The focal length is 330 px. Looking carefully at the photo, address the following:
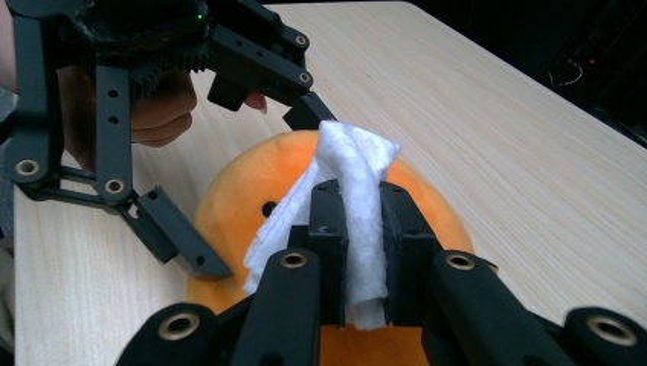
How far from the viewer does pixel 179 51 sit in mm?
136

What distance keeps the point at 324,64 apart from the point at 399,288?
37.4cm

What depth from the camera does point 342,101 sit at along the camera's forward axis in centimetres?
35.8

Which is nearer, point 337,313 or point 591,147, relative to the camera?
point 337,313

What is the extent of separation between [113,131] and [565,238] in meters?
0.323

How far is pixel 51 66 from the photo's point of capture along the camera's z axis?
117 mm

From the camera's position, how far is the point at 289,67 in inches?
6.08

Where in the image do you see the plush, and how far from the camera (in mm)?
(235, 199), 119 mm

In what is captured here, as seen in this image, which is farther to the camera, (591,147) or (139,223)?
(591,147)

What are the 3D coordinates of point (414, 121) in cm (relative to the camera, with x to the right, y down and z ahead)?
(9.8, -6.6, 35.6)

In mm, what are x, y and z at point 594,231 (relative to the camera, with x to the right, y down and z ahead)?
(235, 42, 285)

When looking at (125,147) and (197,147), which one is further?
(197,147)

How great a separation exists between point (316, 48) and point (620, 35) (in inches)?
61.74

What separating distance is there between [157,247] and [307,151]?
6.3 cm

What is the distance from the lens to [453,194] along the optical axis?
288 mm

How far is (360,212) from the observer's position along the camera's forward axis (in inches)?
3.42

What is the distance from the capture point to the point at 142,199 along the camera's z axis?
11.5 centimetres

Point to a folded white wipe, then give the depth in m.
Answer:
[354, 160], 0.095 m

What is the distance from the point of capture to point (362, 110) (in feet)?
1.156
